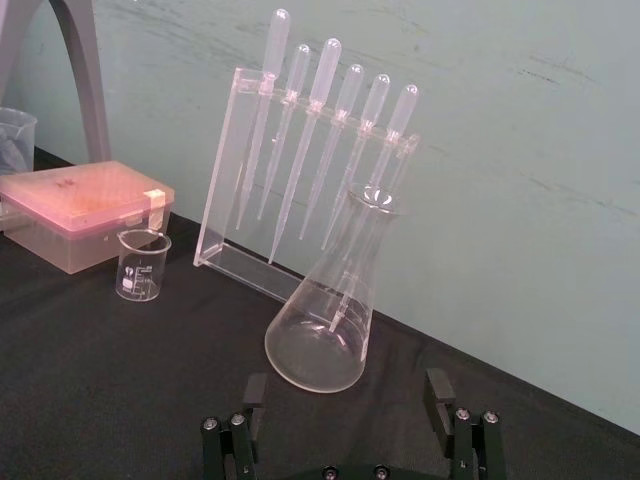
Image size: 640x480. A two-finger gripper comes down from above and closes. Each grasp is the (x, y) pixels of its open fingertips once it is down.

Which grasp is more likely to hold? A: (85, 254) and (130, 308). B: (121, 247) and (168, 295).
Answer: B

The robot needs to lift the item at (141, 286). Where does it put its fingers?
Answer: [[100, 267], [179, 274]]

